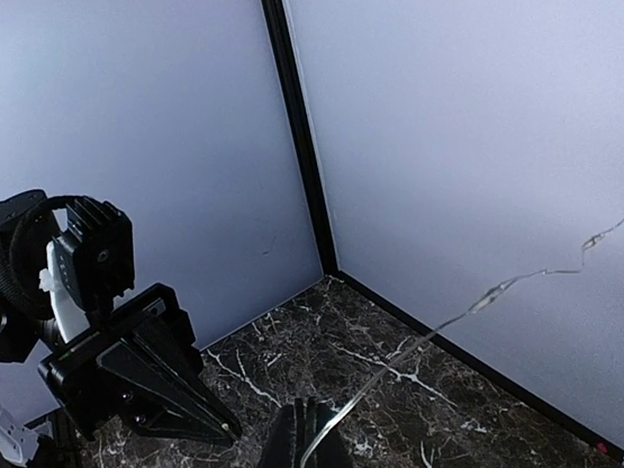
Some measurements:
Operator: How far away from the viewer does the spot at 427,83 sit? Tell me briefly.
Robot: Roughly 0.498 meters from the viewpoint.
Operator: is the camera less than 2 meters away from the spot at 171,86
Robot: Yes
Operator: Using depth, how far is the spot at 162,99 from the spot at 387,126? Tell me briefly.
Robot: Around 0.396 meters.
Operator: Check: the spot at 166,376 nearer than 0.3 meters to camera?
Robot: Yes
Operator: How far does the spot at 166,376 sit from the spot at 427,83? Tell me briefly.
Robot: Straight line: 0.488 meters.
